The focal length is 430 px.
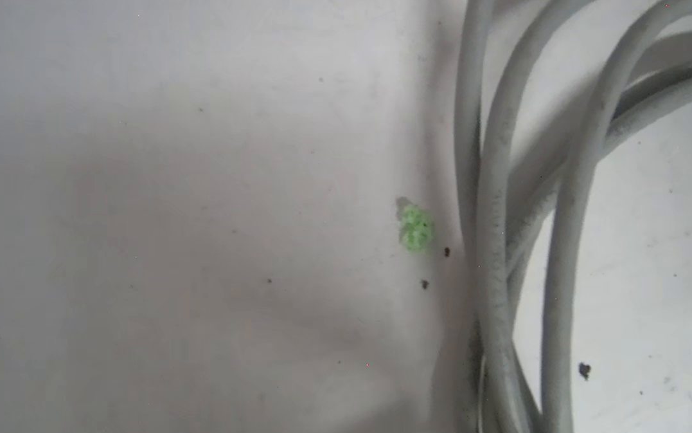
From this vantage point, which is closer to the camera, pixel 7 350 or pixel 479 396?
pixel 7 350

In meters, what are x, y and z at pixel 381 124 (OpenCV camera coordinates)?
(0.010, -0.022, 0.114)

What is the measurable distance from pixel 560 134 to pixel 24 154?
13.4 cm

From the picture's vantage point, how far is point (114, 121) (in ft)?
0.327

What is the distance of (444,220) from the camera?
11.6cm

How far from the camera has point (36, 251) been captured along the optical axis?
3.67 inches

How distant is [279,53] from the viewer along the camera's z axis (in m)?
0.110

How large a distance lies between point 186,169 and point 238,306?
31 millimetres

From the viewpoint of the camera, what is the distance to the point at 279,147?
0.107 metres

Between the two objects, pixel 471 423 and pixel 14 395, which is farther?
pixel 471 423

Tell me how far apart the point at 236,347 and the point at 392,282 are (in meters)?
0.041

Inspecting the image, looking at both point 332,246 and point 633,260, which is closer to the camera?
point 332,246

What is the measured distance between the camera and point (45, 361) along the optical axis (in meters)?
0.091

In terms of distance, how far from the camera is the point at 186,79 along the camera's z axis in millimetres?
104

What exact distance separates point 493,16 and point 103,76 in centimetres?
10.0

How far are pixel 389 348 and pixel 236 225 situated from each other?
48 mm

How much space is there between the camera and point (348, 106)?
0.112 metres

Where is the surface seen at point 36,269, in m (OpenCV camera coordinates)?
(-0.064, 0.011, 0.093)

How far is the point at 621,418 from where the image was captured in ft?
0.404

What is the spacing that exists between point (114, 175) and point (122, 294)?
2.4cm

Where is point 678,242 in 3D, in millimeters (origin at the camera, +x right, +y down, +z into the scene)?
(109, 8, 135)
